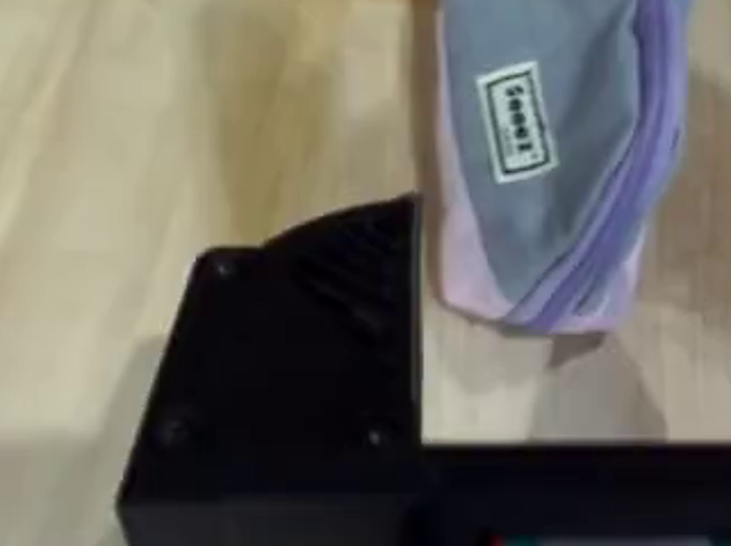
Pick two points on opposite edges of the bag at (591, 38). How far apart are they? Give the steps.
Physical size ≈ 8.5 cm
Endpoints: (443, 10), (687, 56)
Apparent size = √((687 − 443)² + (56 − 10)²) = 248 px
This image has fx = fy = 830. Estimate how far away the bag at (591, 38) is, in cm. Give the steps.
Depth = focal length × physical size / apparent size = 830 × 8.5 / 248 = 28.4 cm
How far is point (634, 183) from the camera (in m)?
0.240
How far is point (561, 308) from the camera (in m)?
0.259
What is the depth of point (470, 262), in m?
0.276
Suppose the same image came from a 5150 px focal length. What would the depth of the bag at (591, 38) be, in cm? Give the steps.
Depth = focal length × physical size / apparent size = 5150 × 8.5 / 248 = 176.5 cm
